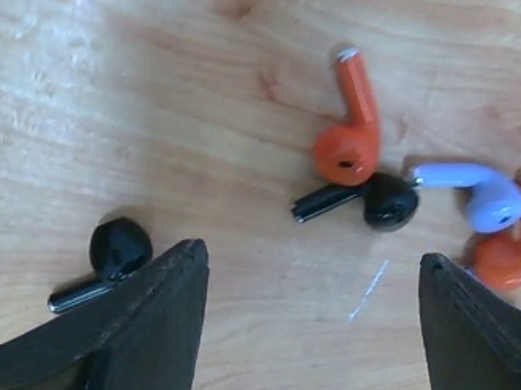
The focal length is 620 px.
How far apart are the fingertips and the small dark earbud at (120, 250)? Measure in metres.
0.047 metres
